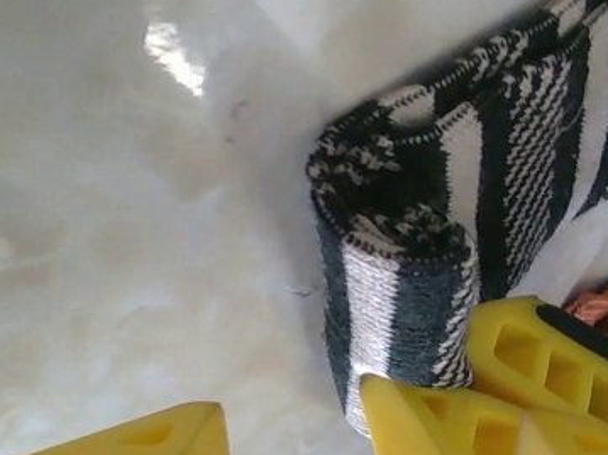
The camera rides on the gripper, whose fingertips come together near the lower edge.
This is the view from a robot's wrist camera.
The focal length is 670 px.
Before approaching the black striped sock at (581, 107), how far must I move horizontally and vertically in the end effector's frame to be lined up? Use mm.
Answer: right 50 mm, up 21 mm
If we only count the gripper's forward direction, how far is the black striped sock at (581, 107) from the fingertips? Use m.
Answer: 0.084 m
